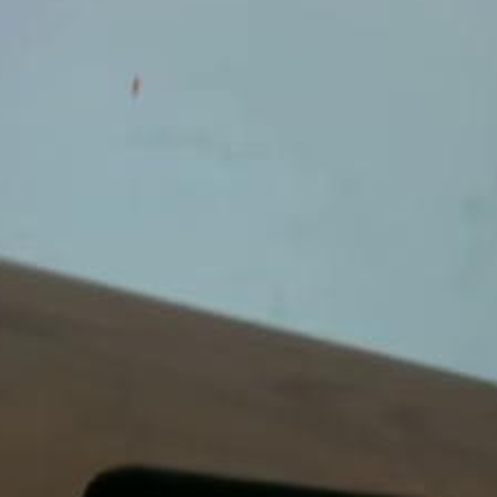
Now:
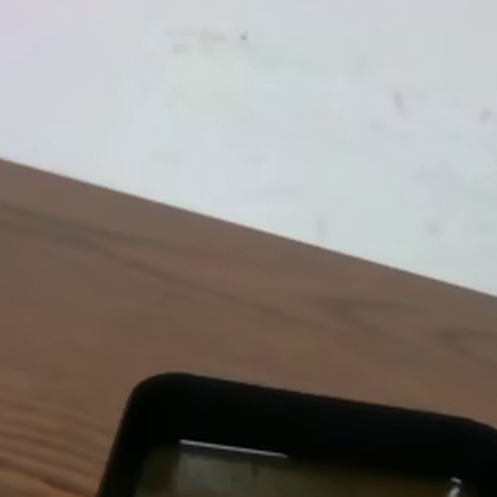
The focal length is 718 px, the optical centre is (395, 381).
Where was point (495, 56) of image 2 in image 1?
[441, 148]
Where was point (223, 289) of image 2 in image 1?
[182, 374]
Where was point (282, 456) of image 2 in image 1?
out of view
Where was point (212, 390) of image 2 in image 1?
[168, 481]
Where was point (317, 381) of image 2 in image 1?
[275, 464]
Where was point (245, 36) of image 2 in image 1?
[203, 133]
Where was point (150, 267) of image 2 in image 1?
[111, 355]
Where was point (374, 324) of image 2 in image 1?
[332, 404]
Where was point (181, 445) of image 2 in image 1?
out of view
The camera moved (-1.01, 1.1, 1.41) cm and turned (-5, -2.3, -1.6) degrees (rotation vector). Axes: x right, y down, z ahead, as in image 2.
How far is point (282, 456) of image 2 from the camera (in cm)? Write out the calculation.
Match in image 1: out of view, so can't triangulate
Estimated depth ≈ 36.2 cm
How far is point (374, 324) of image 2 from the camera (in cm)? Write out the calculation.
Match in image 1: (332, 404)
Lens distortion: small
Without the rotation = (332, 404) rotated by (5, 2.3, 1.6) degrees = (361, 340)
Disparity in y = 340 − 324 = 16 px
Pixels from centre = 340 − 381 = -41 px
Depth = (focal length × move down − pixels from centre × move ahead) / disparity = (718 × 1.1 − (-41) × 1.41) / 16 = (789.8 − (-57.81)) / 16 = 847.61 / 16 = 53.0 cm
